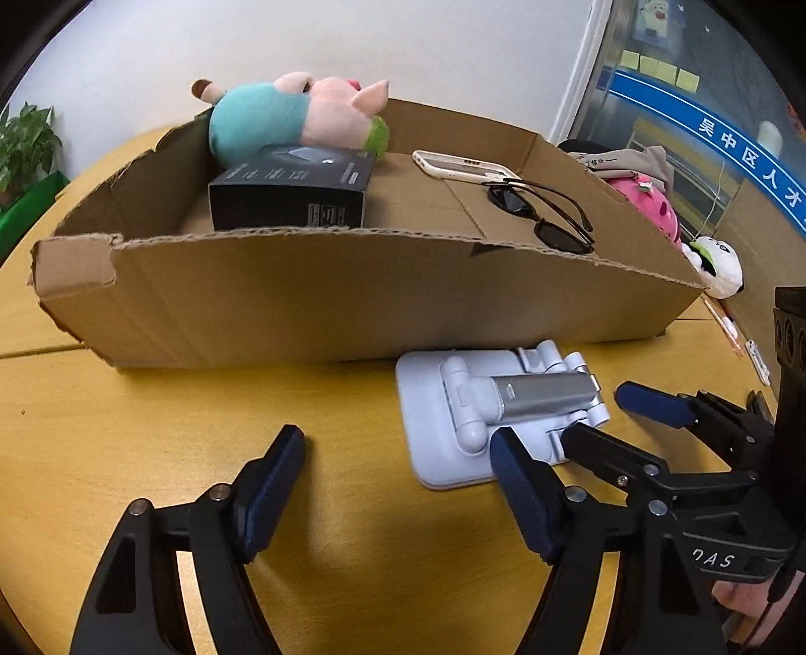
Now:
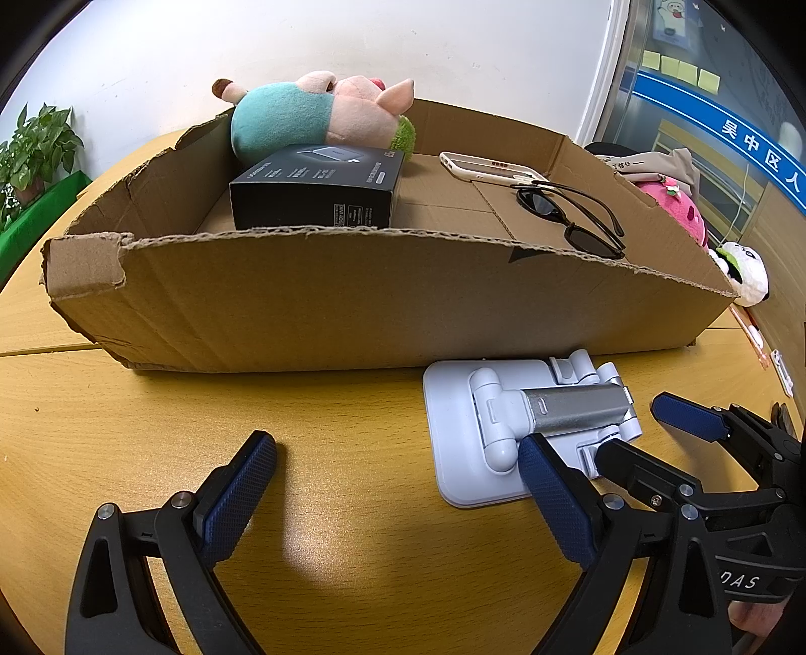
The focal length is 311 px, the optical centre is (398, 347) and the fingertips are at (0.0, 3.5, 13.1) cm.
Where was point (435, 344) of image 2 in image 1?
[406, 336]
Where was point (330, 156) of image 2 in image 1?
[305, 157]
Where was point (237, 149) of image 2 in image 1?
[215, 150]
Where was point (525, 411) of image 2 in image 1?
[494, 396]
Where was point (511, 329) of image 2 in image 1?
[476, 319]
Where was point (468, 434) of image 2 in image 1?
[439, 419]
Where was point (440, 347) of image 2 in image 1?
[410, 338]
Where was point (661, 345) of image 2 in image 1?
[630, 335]
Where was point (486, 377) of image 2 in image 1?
[455, 365]
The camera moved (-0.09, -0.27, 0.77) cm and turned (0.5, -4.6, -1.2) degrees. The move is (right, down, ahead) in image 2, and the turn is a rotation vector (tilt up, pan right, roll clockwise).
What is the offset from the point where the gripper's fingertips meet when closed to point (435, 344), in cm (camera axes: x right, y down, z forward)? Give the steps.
In image 1: (406, 336)
Lens distortion: small
Without the rotation = (406, 336) rotated by (-0.5, 4.6, 1.2) degrees = (431, 339)
Disparity in y = 339 - 344 = -5 px, too small to triangulate
Estimated depth ~ 12.1 cm
Right of the camera = (x - centre x) * depth / focal length = (435 - 398) * 12.1 / 311 = 1.4 cm
Down from the camera = (y - centre y) * depth / focal length = (344 - 347) * 12.1 / 311 = -0.1 cm
Offset = (right, down, depth) - fingertips = (1.4, -0.1, 12.1) - (0.0, 3.5, 13.1) = (1.4, -3.6, -1.0) cm
Between the fingers? no
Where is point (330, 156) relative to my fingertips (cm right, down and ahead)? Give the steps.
In image 1: (305, 157)
Lens distortion: too large to triangulate
Estimated depth ~ 18.0 cm
Right of the camera ~ -4.6 cm
Down from the camera ~ -13.1 cm
Offset = (right, down, depth) - fingertips = (-4.6, -13.1, 18.0) - (0.0, 3.5, 13.1) = (-4.6, -16.6, 4.9) cm
Between the fingers? no
